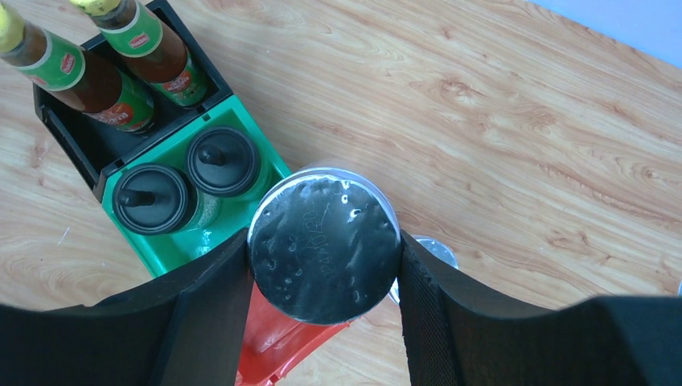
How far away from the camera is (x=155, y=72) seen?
11.87 inches

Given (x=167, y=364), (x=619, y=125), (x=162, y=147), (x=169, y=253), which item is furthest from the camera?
(x=619, y=125)

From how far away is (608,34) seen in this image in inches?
17.72

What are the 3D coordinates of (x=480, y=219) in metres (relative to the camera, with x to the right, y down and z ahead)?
(0.174, 0.036, 0.421)

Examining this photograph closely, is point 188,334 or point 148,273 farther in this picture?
point 148,273

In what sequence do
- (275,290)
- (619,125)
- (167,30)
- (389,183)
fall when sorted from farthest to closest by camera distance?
(619,125) > (389,183) > (167,30) > (275,290)

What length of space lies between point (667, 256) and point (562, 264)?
0.14 m

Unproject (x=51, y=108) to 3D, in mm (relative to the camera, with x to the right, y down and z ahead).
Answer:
(-295, -85, 352)

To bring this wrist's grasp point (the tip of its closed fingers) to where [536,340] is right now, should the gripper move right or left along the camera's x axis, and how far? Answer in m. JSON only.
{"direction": "right", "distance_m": 0.031}

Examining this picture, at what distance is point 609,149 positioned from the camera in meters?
0.44

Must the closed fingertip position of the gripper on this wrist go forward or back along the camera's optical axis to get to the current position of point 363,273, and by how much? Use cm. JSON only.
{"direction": "back", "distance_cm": 2.4}

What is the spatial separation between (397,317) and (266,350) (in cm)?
15.4

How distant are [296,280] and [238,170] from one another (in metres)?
0.19

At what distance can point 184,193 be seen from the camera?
28.7 cm

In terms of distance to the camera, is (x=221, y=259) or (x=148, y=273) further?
(x=148, y=273)

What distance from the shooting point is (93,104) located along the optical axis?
301mm

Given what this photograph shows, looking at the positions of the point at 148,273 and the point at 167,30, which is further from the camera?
the point at 148,273

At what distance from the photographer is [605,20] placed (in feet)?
1.42

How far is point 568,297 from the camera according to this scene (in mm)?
423

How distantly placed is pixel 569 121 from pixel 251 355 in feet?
1.57

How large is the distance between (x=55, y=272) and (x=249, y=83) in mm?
303

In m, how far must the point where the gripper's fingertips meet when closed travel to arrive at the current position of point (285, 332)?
0.28

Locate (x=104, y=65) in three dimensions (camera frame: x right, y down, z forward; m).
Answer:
(-0.202, -0.108, 0.296)

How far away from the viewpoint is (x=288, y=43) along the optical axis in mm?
418

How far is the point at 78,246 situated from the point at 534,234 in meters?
0.54

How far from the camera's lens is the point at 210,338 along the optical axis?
9.4 cm

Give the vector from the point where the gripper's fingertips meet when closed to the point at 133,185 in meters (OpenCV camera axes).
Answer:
(-0.163, -0.024, 0.134)
